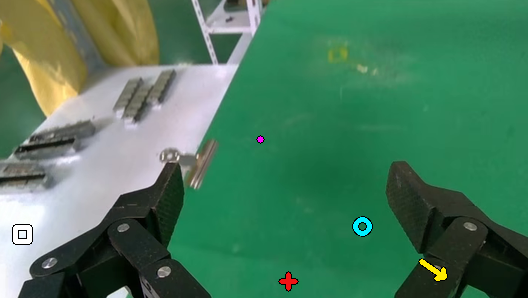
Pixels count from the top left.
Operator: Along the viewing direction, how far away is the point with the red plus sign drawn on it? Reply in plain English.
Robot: The z-distance from the camera to the point with the red plus sign drawn on it is 278 millimetres.
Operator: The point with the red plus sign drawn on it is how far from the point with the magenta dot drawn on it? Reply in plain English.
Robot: As the crow flies, the point with the magenta dot drawn on it to the point with the red plus sign drawn on it is 186 millimetres.
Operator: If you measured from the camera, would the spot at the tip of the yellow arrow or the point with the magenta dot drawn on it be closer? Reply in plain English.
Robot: Comparing the spot at the tip of the yellow arrow and the point with the magenta dot drawn on it, the smaller distance from the camera belongs to the spot at the tip of the yellow arrow.
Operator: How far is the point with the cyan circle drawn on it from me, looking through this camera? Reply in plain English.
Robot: In camera coordinates, the point with the cyan circle drawn on it has a depth of 307 millimetres.
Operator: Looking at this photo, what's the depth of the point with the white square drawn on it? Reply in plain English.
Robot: The z-distance from the camera to the point with the white square drawn on it is 521 millimetres.
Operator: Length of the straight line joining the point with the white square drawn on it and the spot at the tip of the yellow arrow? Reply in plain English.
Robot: The estimated distance from the spot at the tip of the yellow arrow to the point with the white square drawn on it is 632 millimetres.
